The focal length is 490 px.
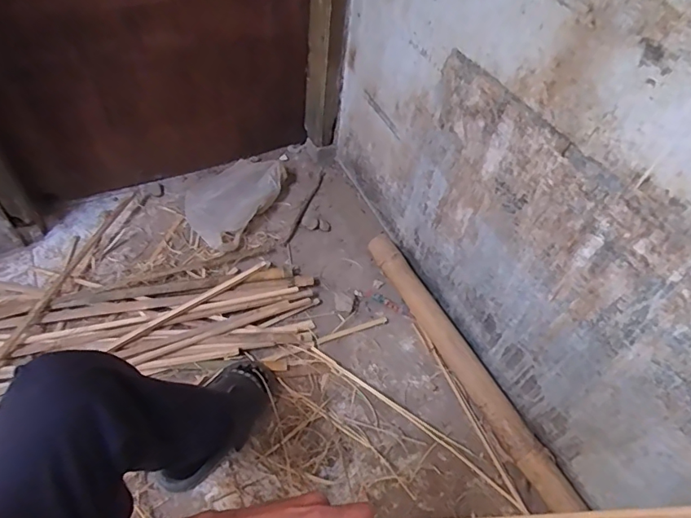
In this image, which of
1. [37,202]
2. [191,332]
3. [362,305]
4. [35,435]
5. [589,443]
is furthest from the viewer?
[37,202]

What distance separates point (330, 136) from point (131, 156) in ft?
2.03

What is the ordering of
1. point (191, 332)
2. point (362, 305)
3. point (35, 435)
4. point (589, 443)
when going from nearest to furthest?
point (35, 435) → point (589, 443) → point (191, 332) → point (362, 305)

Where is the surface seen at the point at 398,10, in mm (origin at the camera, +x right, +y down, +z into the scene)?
(112, -534, 1047)

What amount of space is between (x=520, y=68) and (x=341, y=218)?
761mm

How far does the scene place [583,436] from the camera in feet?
3.08

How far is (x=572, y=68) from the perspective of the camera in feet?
2.36

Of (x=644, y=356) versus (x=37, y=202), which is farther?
(x=37, y=202)

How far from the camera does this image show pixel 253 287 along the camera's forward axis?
1.22m

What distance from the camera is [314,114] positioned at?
152.8 centimetres

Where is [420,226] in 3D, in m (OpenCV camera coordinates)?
(0.190, -0.084, 1.244)

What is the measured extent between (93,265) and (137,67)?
0.54m

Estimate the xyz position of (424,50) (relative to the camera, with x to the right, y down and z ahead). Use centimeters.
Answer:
(16.4, -43.1, 101.4)

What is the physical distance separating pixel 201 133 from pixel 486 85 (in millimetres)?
907

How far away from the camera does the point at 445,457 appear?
3.385 ft

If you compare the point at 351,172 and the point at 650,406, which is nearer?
the point at 650,406

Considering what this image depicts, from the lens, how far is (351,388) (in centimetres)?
111.9

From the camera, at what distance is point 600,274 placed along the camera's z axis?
30.83 inches

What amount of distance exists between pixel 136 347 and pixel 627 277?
0.99 metres

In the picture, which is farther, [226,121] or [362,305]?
[226,121]

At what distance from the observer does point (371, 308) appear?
1.26 m

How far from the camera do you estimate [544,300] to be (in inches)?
36.02

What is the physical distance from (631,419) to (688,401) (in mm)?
127
